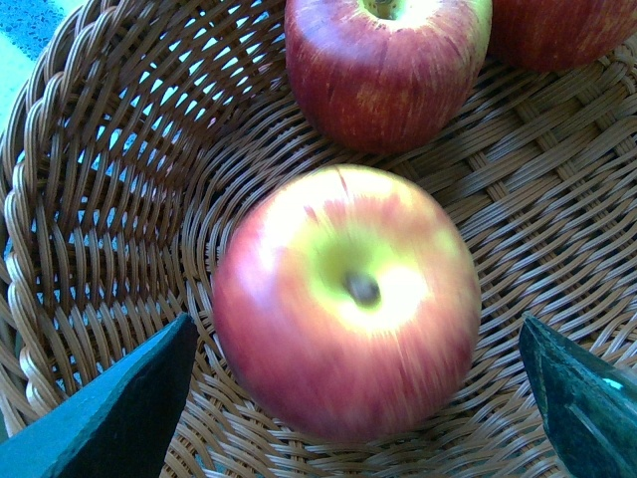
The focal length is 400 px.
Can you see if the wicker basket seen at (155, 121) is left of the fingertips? Yes
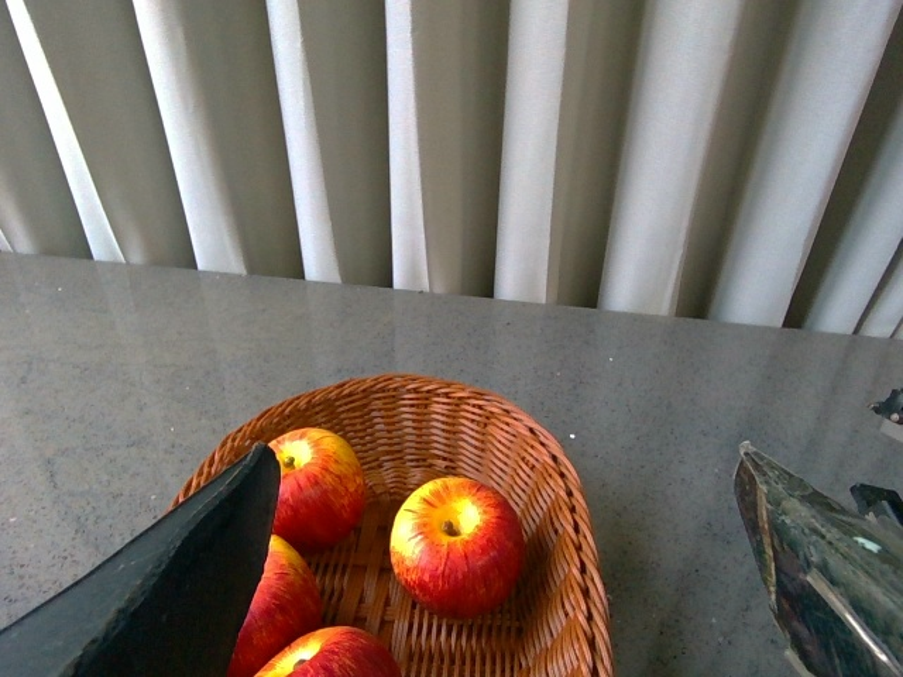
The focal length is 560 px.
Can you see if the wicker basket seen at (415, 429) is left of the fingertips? Yes
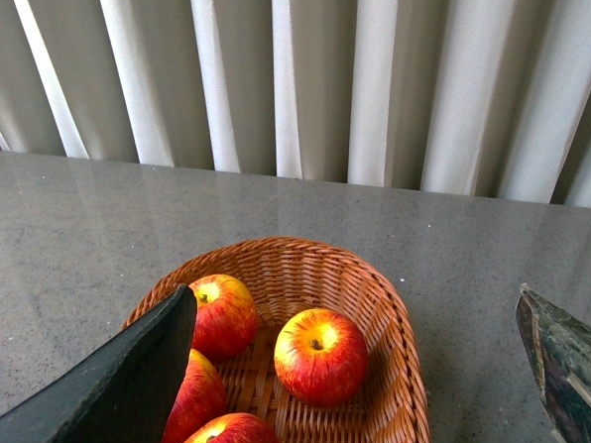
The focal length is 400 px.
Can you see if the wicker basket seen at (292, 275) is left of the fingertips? Yes
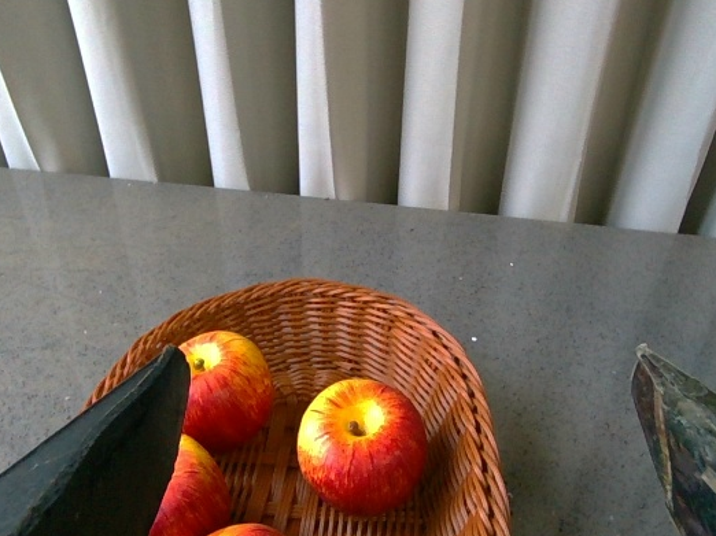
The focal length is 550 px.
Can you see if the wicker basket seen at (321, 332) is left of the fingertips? Yes
